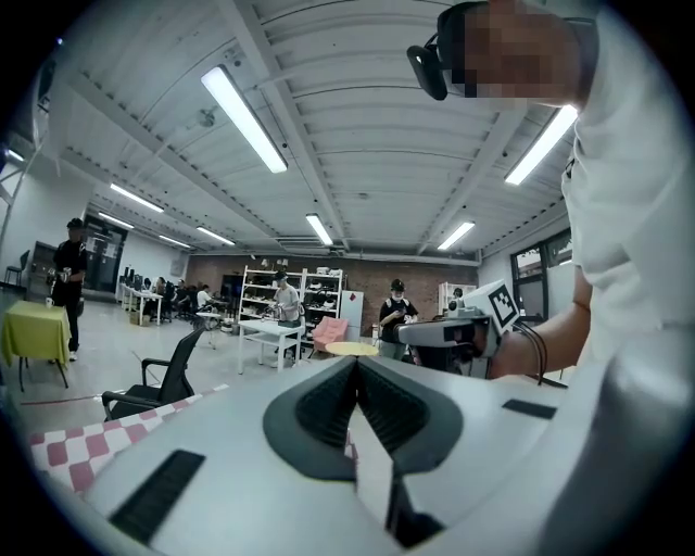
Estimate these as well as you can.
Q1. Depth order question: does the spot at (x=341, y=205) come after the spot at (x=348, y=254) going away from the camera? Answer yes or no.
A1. no

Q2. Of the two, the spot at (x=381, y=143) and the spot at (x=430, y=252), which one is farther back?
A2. the spot at (x=430, y=252)

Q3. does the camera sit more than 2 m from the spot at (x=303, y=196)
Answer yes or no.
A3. yes

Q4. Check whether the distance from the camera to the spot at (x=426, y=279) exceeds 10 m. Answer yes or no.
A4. no

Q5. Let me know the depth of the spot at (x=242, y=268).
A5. 4.86 m

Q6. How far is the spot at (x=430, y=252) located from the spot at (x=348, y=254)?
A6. 2.37 m

